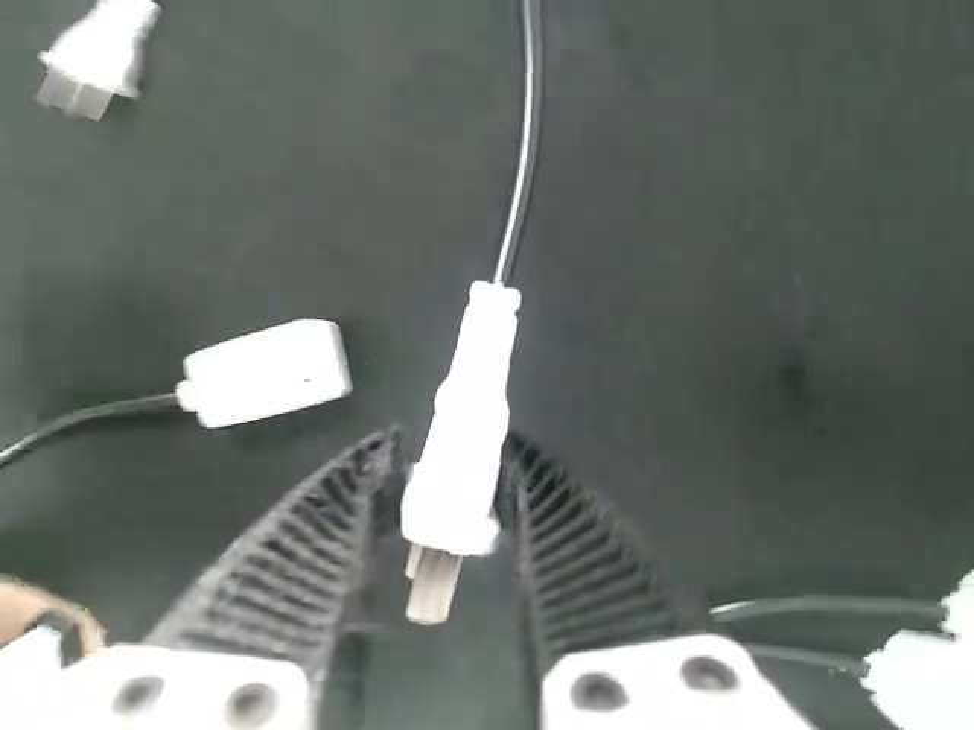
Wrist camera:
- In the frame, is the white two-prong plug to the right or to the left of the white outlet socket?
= right
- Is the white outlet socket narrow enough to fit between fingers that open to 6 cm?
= Yep.
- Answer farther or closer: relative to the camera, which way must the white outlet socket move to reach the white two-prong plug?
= closer
